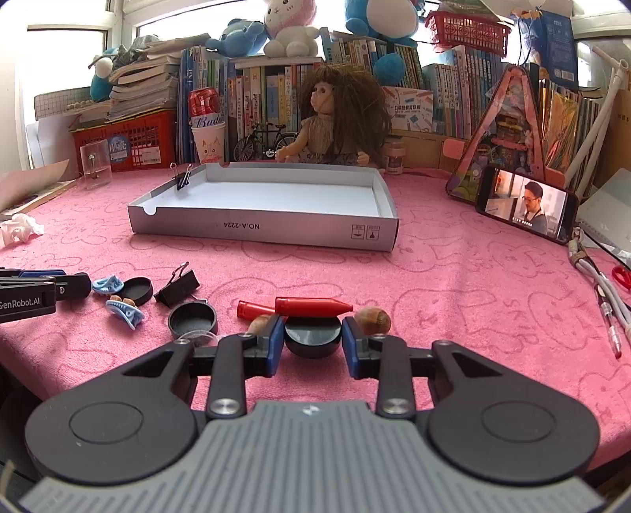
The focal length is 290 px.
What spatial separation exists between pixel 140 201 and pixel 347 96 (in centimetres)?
37.5

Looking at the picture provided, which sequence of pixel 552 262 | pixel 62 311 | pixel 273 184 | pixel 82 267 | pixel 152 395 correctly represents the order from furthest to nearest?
pixel 273 184 → pixel 552 262 → pixel 82 267 → pixel 62 311 → pixel 152 395

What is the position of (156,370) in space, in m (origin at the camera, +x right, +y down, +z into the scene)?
(-0.046, 0.035, 0.074)

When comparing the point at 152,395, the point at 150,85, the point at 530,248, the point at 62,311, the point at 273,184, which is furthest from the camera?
the point at 150,85

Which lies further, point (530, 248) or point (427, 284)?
point (530, 248)

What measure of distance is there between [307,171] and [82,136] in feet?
2.361

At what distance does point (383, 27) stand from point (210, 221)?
0.616 metres

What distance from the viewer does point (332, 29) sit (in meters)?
0.550

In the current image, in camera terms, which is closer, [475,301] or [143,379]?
[143,379]

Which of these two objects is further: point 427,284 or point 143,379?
point 427,284

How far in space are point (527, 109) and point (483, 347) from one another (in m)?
0.381

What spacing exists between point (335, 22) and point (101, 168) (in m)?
0.655

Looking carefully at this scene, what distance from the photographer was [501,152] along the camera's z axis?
38.5cm

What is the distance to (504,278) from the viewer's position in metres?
0.244

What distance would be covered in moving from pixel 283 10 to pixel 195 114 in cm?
35.9

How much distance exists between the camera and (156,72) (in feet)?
1.757

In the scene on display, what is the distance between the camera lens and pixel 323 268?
10.17 inches

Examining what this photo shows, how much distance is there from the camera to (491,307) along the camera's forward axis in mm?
207

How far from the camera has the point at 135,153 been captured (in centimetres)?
64.6

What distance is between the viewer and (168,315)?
0.195 metres

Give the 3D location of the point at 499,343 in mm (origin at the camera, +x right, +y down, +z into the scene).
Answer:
(133, 65, 171)

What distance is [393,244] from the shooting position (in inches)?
11.04

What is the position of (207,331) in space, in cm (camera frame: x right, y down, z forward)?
(-6.6, 5.0, 17.3)
